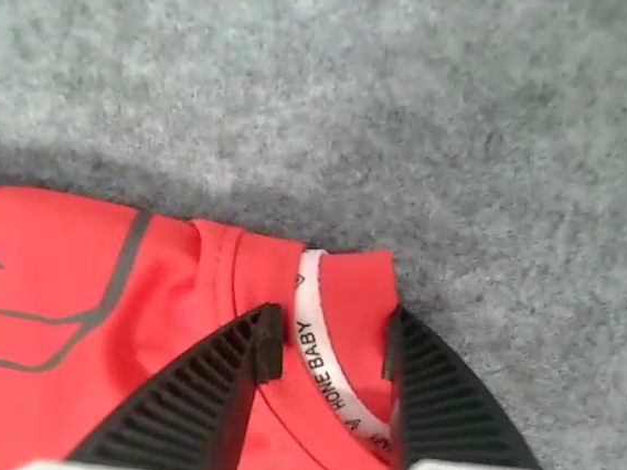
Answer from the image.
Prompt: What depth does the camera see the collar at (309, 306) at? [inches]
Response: Approx. 4.9 in.

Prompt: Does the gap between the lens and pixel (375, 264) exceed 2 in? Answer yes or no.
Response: Yes.

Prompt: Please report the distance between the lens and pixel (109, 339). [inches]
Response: Approx. 5.1 in.

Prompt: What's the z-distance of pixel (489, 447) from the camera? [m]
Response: Approx. 0.083 m.

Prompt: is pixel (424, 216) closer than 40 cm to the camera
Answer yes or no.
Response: Yes.

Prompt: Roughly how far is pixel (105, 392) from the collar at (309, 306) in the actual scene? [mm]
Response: Approx. 60 mm.

